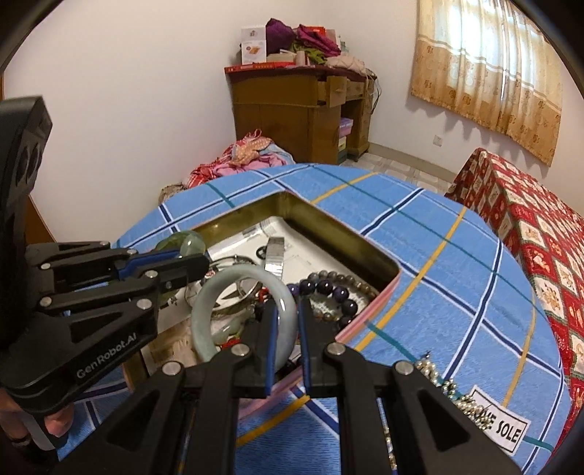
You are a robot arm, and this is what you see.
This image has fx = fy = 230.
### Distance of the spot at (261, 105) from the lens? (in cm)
roughly 106.9 centimeters

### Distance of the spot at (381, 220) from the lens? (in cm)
roughly 25.0 centimeters

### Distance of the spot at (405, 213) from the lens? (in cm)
roughly 25.9 centimeters

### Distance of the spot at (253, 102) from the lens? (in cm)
roughly 108.0 centimeters

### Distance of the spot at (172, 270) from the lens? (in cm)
roughly 12.1 centimeters

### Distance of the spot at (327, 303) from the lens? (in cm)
roughly 17.9 centimeters

